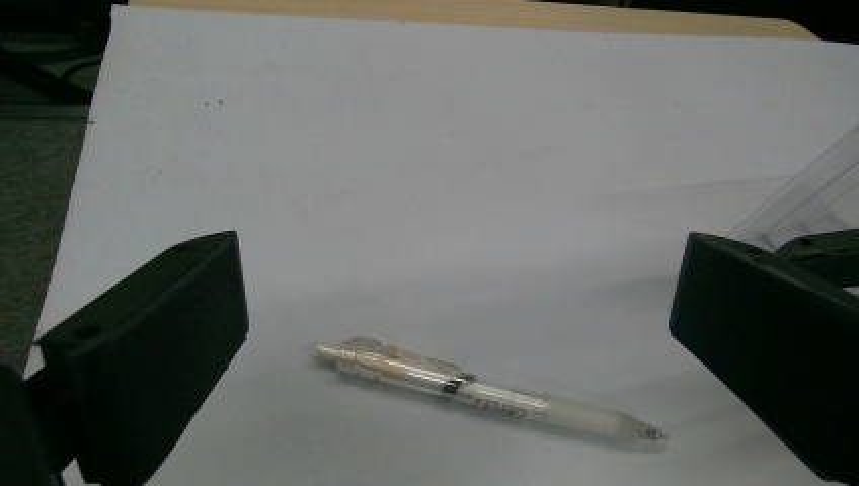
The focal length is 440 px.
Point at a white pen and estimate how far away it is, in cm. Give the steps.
Pixel: (371, 359)
Opposite edges: (321, 346), (668, 437)
Size in the image = √((668 − 321)² + (437 − 346)²) = 359 px
Actual size ≈ 15.2 cm
Depth = focal length × actual size / size in the image = 440 × 15.2 / 359 = 18.6 cm
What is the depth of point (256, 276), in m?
0.196
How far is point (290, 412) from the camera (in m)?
0.165
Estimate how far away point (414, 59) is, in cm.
32.8
